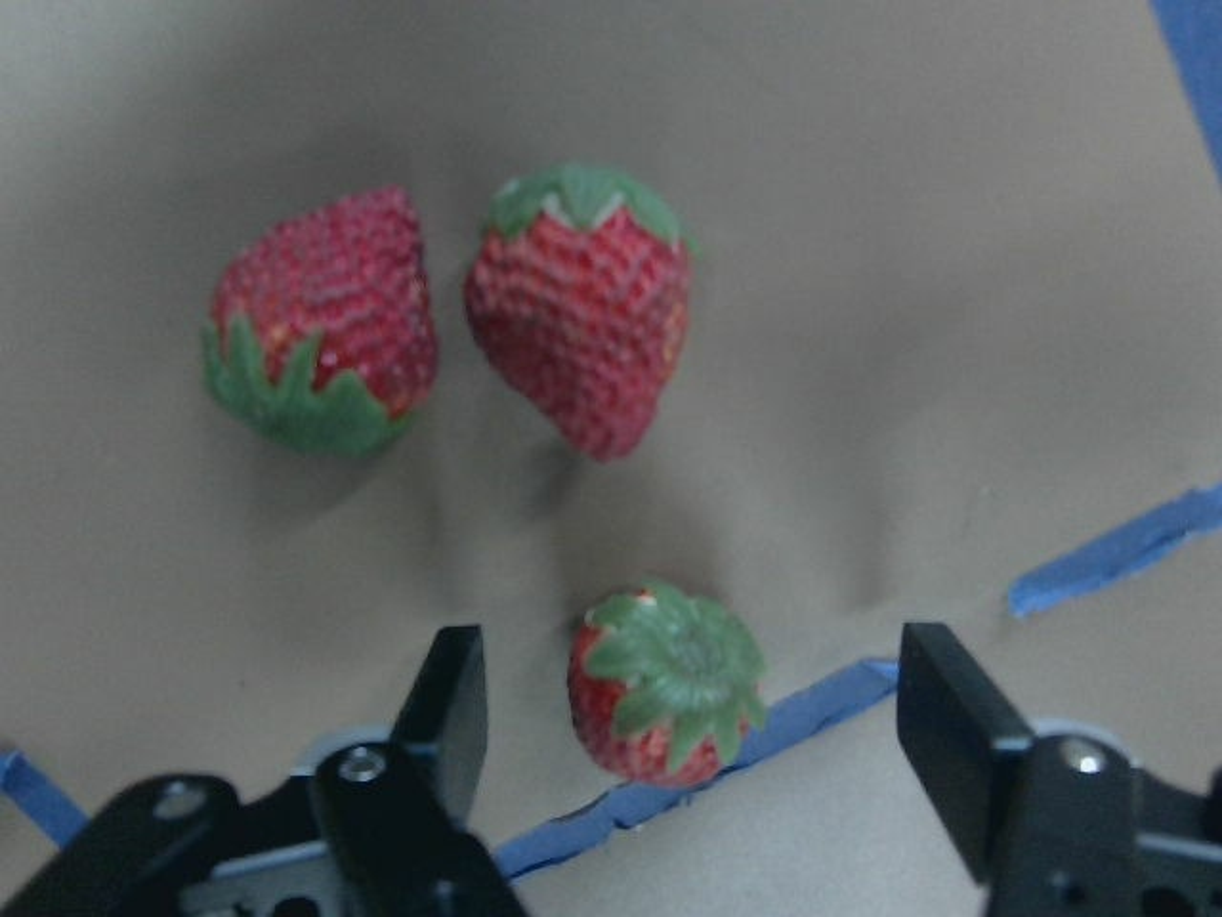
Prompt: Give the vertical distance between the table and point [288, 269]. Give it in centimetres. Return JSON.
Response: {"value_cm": 2}

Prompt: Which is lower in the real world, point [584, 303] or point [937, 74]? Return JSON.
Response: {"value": "point [937, 74]"}

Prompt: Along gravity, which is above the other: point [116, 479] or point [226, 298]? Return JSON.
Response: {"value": "point [226, 298]"}

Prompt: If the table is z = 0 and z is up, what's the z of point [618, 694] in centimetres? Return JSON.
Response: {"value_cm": 3}

